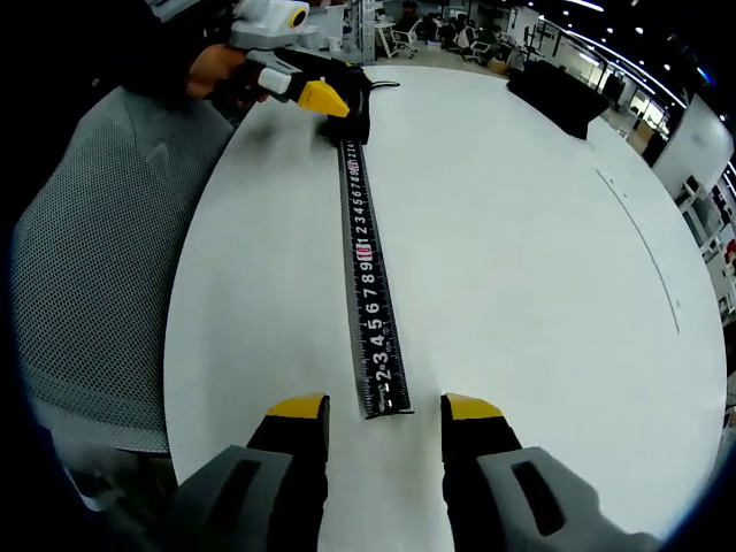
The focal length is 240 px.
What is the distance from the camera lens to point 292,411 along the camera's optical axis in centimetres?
8.5

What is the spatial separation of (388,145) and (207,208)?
20.7 centimetres

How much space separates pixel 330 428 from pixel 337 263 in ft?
0.360

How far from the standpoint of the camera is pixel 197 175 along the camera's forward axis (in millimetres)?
232

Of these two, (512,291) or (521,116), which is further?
(521,116)

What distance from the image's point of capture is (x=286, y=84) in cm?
16.4

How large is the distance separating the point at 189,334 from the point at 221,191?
0.158 metres

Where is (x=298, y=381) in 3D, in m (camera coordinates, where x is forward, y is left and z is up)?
(0.135, 0.048, -0.061)

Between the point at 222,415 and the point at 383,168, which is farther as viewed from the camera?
the point at 383,168

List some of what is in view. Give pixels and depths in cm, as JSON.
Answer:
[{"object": "blade", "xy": [365, 263], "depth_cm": 16.0}]

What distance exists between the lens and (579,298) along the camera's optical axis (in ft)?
0.515

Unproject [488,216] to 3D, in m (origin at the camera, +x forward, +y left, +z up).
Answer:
(0.192, -0.096, 0.057)

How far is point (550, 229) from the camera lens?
0.188 metres

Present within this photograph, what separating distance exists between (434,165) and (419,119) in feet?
0.366

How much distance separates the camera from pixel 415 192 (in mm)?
203

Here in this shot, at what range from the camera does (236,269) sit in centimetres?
17.0

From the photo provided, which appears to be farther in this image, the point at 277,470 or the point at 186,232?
the point at 186,232

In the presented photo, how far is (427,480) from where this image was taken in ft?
0.351
